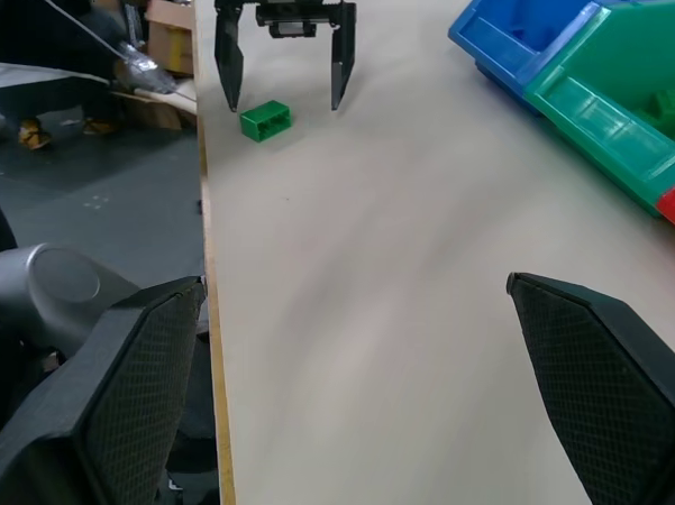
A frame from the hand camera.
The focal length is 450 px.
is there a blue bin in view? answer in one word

yes

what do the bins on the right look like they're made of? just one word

plastic

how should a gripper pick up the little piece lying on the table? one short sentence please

close the jaws gently on two opposite sides and lift it straight up.

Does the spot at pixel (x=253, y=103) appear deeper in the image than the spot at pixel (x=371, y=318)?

yep

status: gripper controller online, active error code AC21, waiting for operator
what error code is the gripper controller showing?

error code AC21

